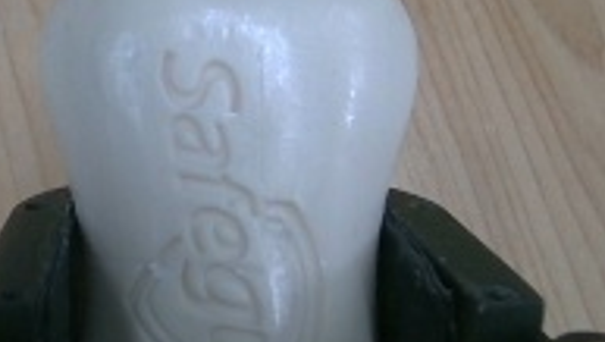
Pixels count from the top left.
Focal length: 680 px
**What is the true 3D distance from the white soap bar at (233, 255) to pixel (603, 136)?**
It comes to 13.8 centimeters.

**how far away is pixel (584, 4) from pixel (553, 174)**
Roughly 4.2 centimeters.

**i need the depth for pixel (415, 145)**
Pixel (415, 145) sits about 17.2 centimeters away.

